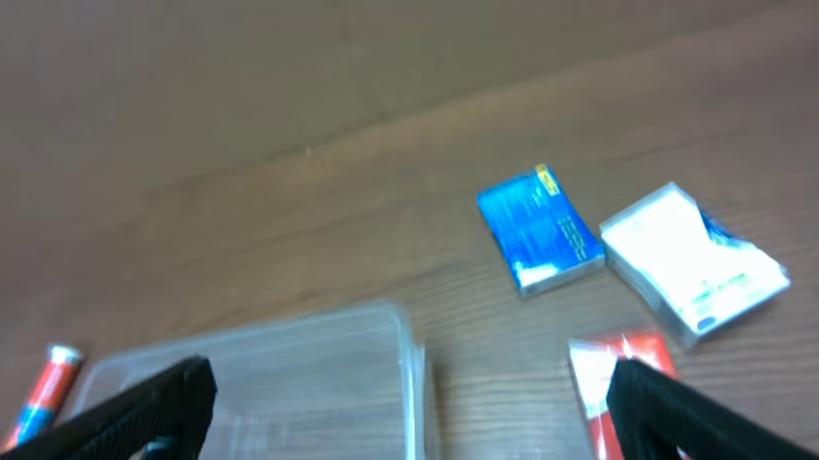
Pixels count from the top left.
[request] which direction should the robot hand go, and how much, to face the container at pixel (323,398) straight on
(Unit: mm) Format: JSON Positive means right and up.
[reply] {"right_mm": -83, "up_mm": -249}
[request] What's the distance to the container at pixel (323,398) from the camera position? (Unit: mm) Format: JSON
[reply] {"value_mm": 406}
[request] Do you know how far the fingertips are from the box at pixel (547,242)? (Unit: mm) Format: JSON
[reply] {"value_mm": 323}
